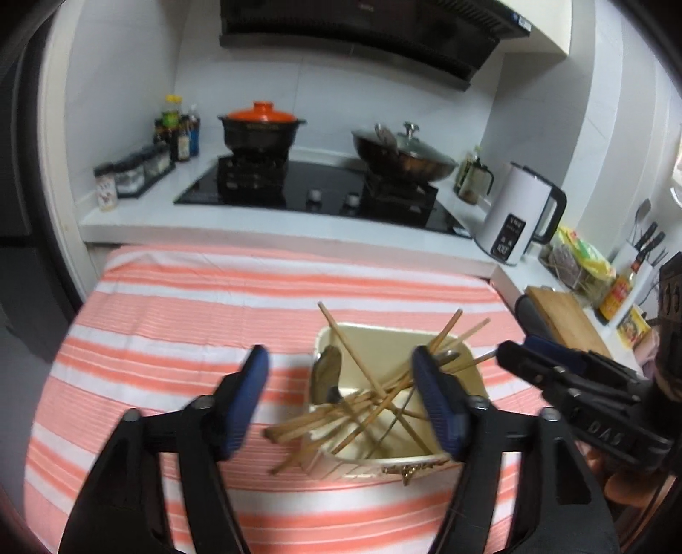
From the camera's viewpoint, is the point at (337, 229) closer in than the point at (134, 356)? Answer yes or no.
no
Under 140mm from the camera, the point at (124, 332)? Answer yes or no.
no
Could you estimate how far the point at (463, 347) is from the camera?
246mm
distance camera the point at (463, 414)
75mm
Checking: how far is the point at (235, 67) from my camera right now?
651mm
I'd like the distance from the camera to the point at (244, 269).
440mm
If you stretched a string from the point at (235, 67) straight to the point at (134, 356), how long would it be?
951mm
